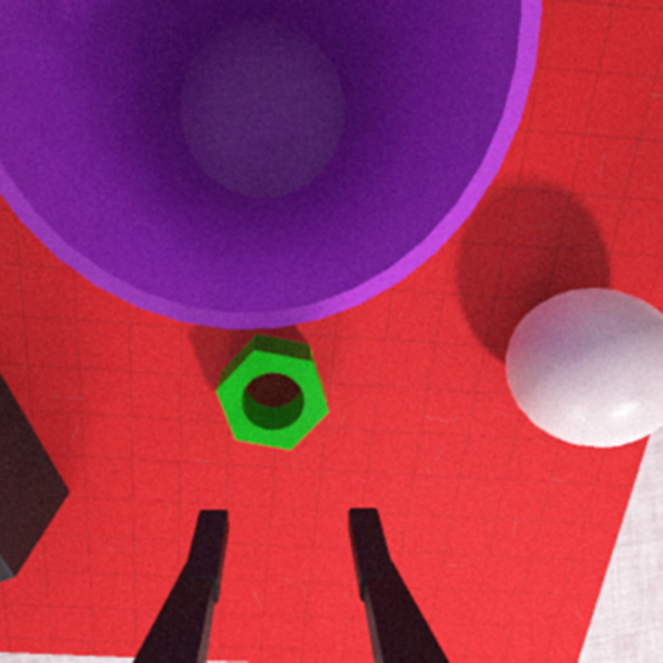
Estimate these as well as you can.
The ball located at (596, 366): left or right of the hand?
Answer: right
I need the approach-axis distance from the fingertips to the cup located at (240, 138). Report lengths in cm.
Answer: 7.8 centimetres
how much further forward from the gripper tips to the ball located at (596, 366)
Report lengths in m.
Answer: 0.031 metres
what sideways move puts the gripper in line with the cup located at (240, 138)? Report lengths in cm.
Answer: left by 1.7 centimetres
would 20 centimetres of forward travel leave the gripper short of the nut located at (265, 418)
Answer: no
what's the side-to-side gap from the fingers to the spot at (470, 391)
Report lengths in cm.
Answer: right by 7.8 centimetres
